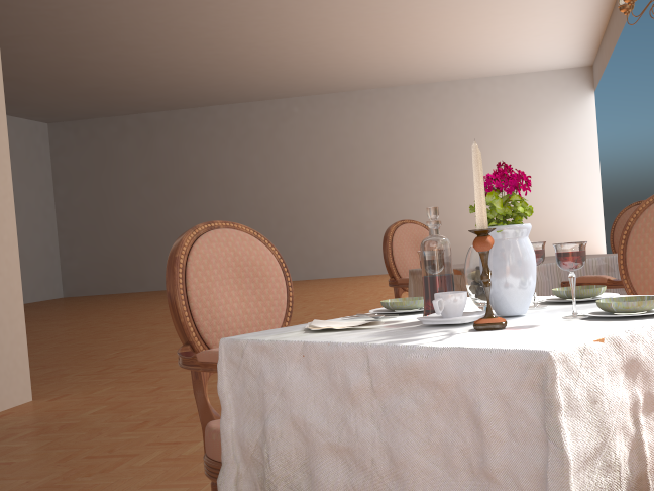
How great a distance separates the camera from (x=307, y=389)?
1.61 m

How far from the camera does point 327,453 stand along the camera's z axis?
1571 millimetres

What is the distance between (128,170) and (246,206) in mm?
2889

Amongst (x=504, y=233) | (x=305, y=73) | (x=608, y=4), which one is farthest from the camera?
(x=305, y=73)

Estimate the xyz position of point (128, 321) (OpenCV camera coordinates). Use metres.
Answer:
(-2.54, 0.98, 11.74)

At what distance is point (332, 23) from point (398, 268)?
901 centimetres

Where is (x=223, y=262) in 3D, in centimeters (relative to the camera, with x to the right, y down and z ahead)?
(-27, 4, 239)

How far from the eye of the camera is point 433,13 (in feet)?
42.6

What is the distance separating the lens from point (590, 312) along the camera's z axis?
1593 mm

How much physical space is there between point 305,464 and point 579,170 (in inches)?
695

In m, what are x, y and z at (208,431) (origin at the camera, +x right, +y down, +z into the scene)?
(-0.28, 0.44, 2.15)

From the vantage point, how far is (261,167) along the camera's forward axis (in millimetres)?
19937

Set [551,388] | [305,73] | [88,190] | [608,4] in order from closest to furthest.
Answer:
1. [551,388]
2. [608,4]
3. [305,73]
4. [88,190]

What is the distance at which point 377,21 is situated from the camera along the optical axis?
523 inches

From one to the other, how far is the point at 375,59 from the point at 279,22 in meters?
3.49

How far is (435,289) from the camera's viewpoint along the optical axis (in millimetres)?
1743

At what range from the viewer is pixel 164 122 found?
67.1 ft

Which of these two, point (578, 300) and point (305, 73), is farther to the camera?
point (305, 73)

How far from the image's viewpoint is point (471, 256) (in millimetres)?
1817

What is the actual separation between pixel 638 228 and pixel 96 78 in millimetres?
14839

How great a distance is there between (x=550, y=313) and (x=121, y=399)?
416 cm

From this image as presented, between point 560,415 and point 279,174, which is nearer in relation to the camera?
point 560,415

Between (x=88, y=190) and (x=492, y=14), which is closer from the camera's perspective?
(x=492, y=14)
